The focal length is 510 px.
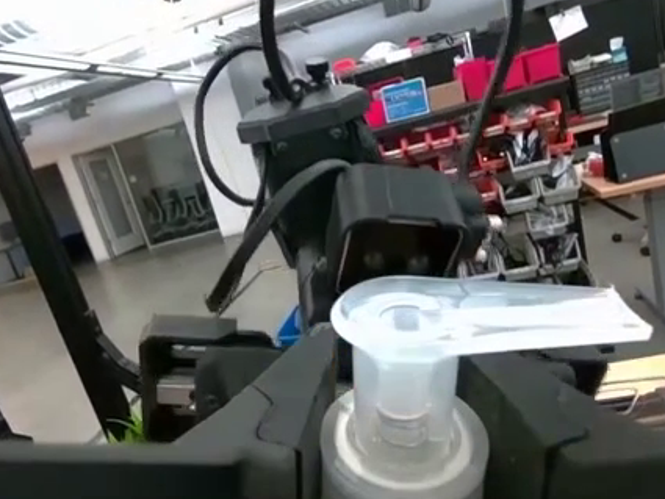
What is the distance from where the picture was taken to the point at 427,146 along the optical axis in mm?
2124

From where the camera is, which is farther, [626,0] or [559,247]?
[626,0]

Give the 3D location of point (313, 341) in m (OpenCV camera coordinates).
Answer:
(-0.003, 0.017, 0.093)

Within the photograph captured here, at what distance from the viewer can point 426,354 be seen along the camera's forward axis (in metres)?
0.07

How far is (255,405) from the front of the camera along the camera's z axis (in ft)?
0.22

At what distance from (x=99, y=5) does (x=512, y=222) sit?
12.687ft

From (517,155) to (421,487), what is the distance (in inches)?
83.83

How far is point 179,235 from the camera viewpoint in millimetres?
6163

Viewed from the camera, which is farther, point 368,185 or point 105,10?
point 105,10

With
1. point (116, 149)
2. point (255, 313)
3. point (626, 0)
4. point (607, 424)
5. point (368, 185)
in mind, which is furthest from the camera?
point (116, 149)

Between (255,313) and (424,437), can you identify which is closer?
(424,437)

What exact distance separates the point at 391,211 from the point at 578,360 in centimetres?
9.0

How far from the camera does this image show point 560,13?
4.56 meters

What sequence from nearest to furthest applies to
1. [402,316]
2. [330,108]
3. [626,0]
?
[402,316] < [330,108] < [626,0]

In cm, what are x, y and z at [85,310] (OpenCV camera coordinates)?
(-31.6, 7.8, 64.0)

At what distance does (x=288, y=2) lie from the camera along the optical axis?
4.82 m

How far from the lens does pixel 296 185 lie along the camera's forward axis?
0.732 feet

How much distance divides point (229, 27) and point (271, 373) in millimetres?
5715

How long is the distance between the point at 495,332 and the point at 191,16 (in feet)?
17.49

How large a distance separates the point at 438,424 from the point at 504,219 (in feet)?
7.27

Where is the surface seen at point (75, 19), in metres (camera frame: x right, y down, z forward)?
(-2.185, -1.956, 4.258)

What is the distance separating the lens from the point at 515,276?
2.16 m

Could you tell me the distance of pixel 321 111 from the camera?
0.23 m
